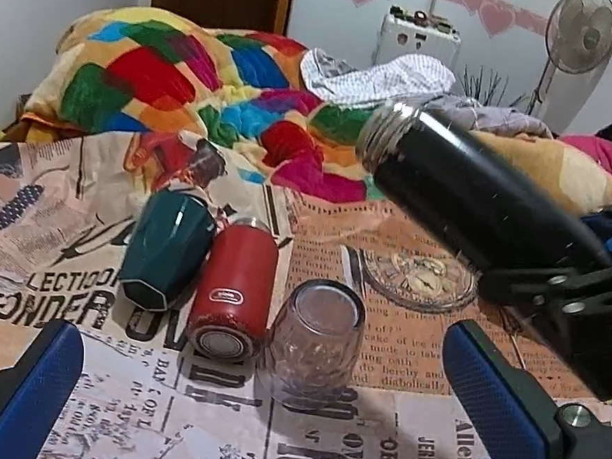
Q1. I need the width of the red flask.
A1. around 57 mm

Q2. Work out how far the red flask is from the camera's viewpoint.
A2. around 294 mm

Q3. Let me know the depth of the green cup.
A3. around 348 mm

